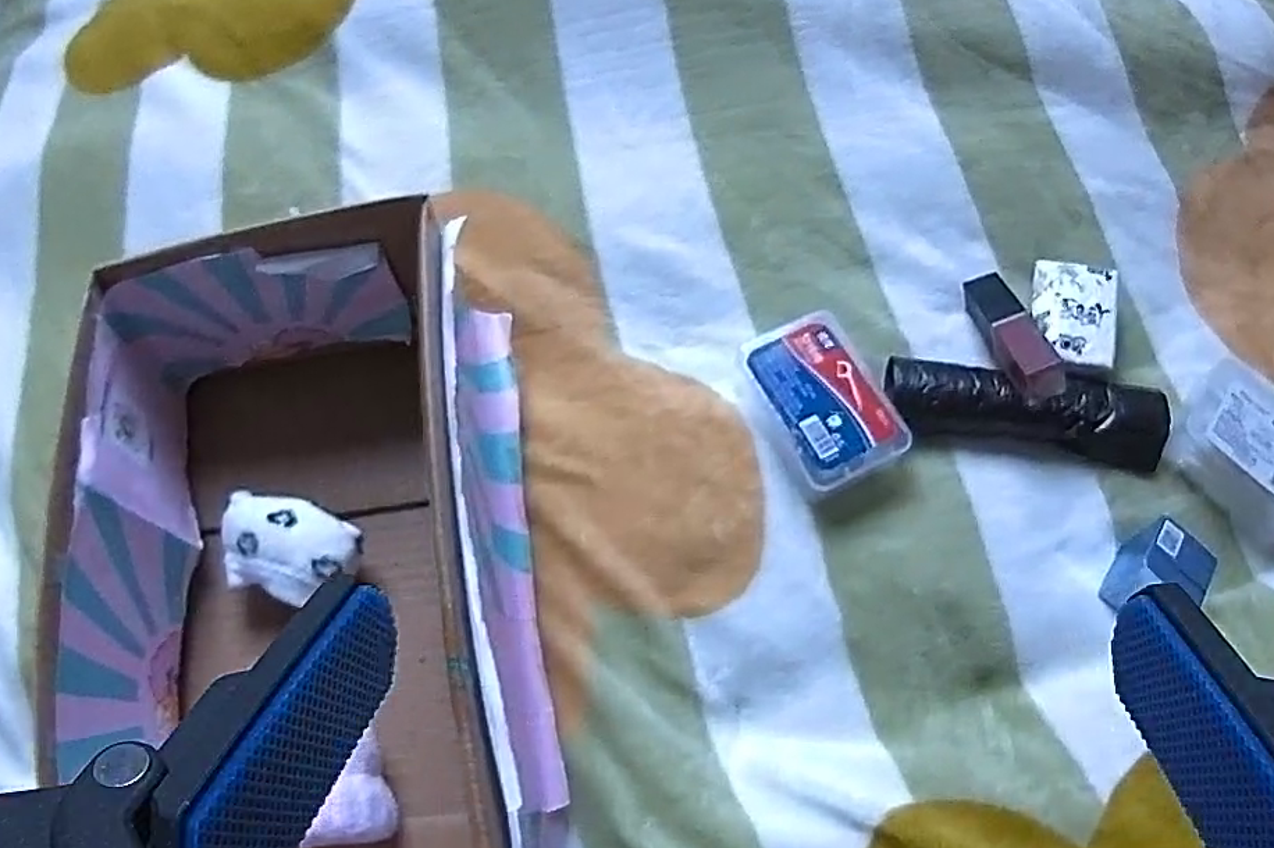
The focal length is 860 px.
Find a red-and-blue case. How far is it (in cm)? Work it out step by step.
Location: (826, 405)
Edge pixels: (788, 324), (867, 476)
Size in the image = sqrt((867 - 788)^2 + (476 - 324)^2) = 171 px
True size: about 7.9 cm
Depth = focal length * true size / size in the image = 860 * 7.9 / 171 = 39.7 cm
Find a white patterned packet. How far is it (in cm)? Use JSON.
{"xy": [1075, 312], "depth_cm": 42.1}
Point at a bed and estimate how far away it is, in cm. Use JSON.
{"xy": [701, 47], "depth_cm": 47.9}
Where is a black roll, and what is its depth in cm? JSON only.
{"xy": [1020, 413], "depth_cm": 39.4}
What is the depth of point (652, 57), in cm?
47.7
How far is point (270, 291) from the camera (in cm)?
33.6
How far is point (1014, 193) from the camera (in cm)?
46.7
